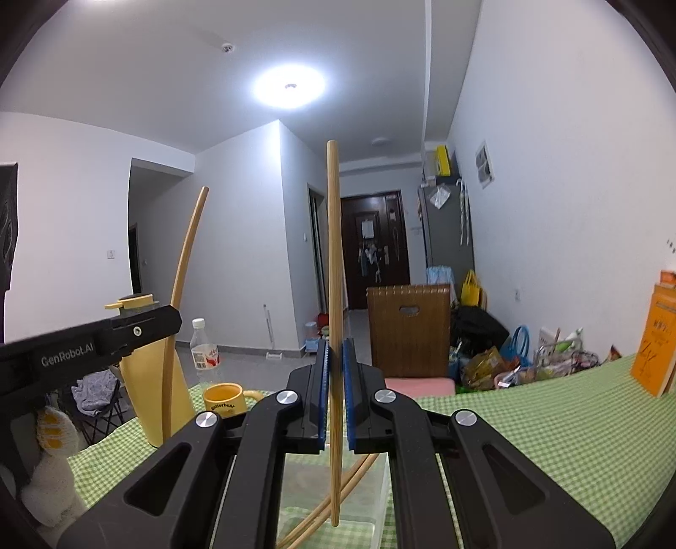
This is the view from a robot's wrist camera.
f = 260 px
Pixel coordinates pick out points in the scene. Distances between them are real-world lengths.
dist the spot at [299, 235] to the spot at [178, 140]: 2.06m.
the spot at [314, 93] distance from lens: 2.17m.
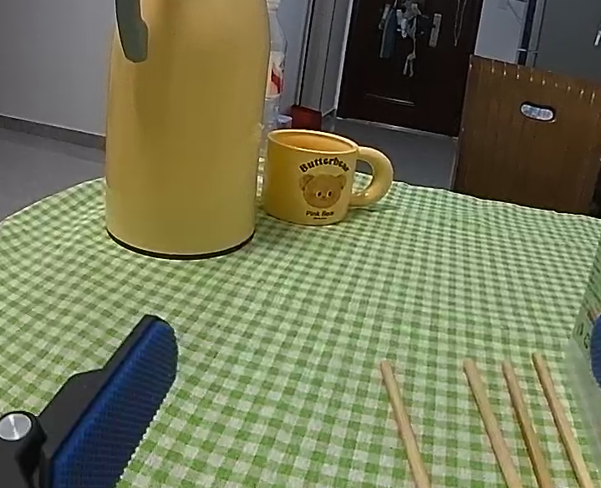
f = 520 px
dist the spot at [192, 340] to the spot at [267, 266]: 0.12m.
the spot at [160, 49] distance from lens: 0.36m.
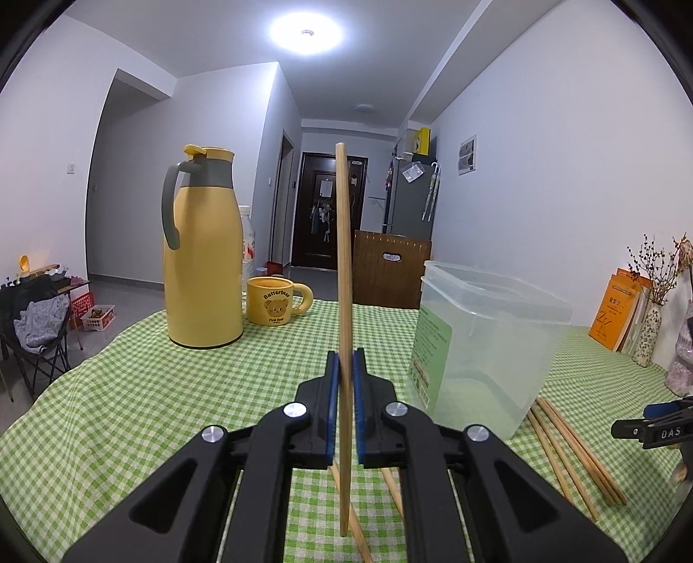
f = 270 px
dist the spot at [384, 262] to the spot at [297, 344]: 0.95m.
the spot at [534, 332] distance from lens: 0.20m.
